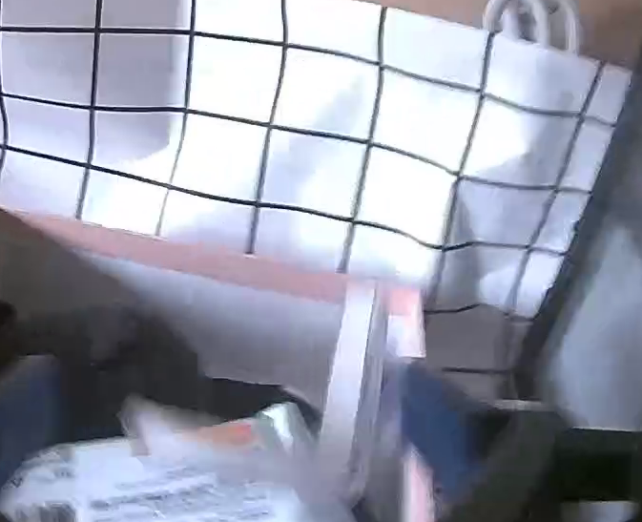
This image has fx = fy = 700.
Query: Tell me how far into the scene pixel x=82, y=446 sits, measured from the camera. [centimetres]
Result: 21.9 cm.
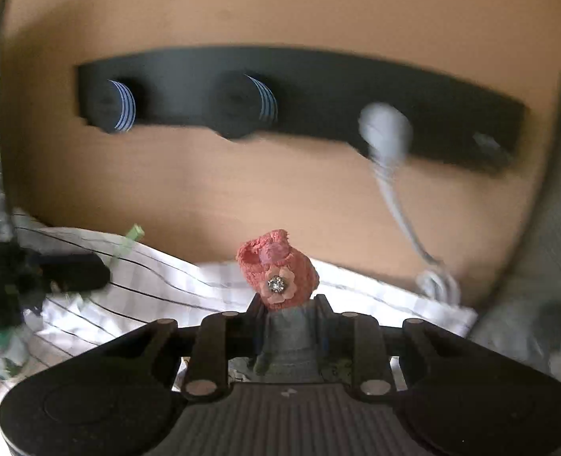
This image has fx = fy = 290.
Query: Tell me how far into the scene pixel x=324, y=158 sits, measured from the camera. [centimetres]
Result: 27.6 cm.
